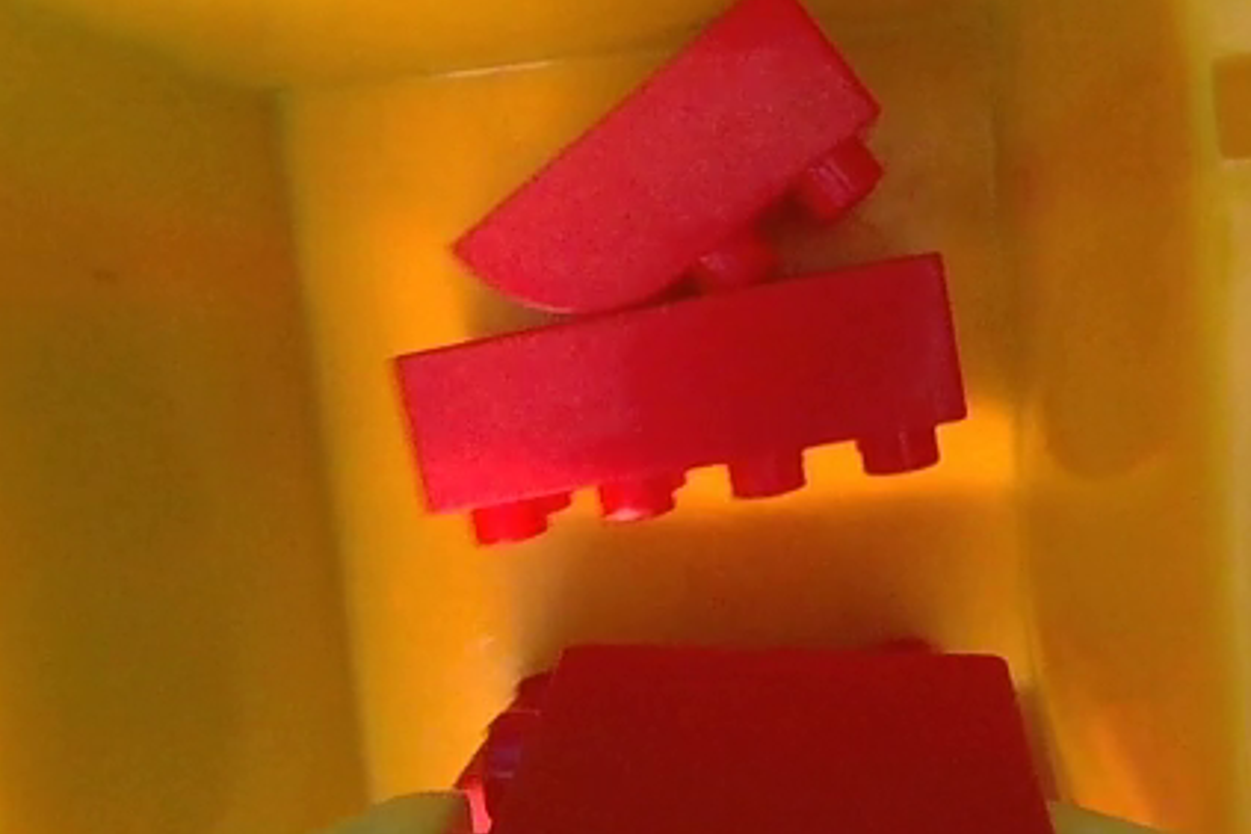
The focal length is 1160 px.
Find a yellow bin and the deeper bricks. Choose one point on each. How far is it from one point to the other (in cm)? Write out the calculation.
Yellow bin: at (75, 303), depth ≈ 11.2 cm
Deeper bricks: at (666, 421), depth ≈ 13.1 cm
Gap in the image plane ≈ 5.8 cm
Depth gap = 13.1 - 11.2 = 1.9 cm
Straight-line distance = sqrt(gap in the image plane^2 + depth gap^2) = sqrt(5.8^2 + 1.9^2) = 6.1 cm
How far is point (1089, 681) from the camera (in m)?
0.130
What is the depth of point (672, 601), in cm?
16.6
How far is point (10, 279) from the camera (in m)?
0.104
